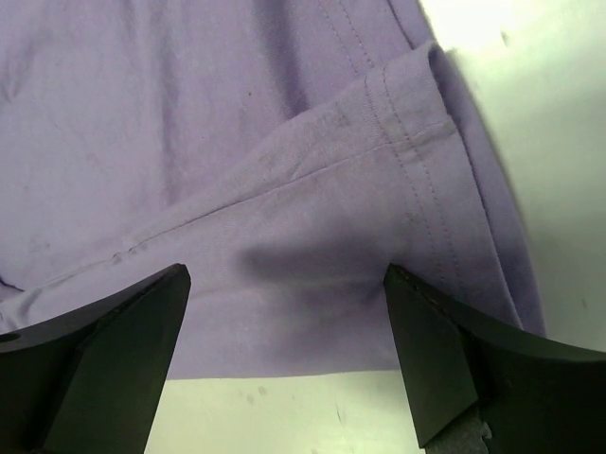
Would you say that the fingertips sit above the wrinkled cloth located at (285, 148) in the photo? nope
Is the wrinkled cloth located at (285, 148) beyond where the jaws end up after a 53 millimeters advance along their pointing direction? nope
